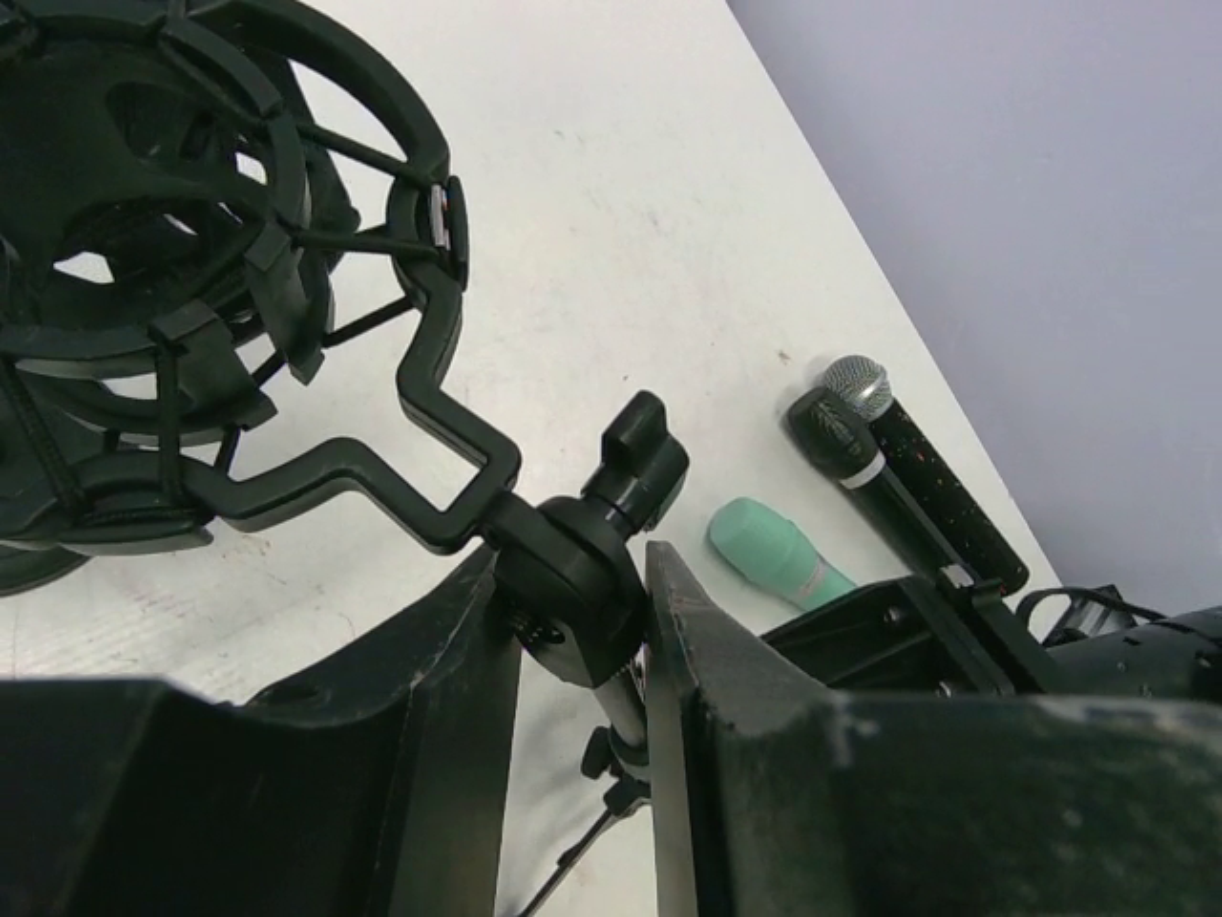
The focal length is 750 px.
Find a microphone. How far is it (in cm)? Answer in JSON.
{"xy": [860, 381], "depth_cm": 54.9}
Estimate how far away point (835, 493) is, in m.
0.561
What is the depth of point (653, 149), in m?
0.581
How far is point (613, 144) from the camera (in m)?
0.560
